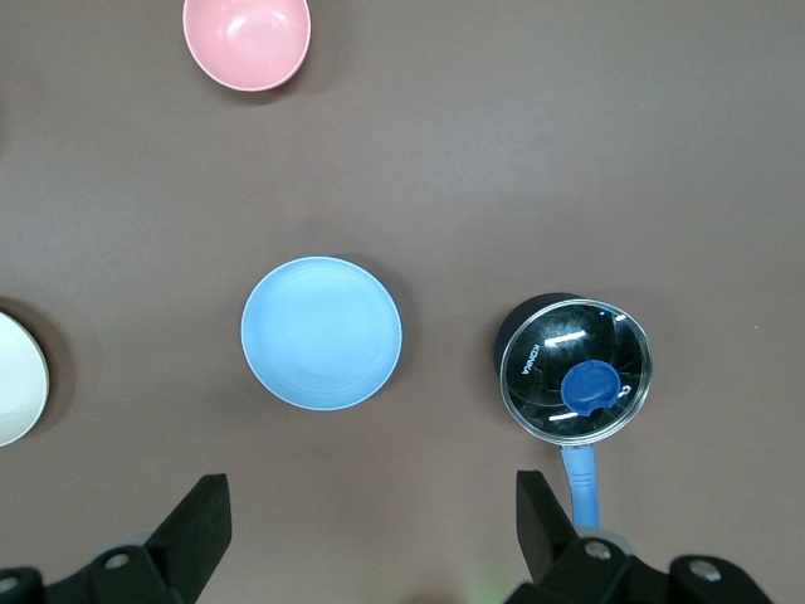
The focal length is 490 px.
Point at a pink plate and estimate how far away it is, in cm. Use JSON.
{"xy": [247, 43], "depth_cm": 54.2}
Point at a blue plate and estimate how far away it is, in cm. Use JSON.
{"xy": [320, 326], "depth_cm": 62.1}
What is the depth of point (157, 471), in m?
0.663
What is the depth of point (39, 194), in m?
0.597
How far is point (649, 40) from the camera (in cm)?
54.7
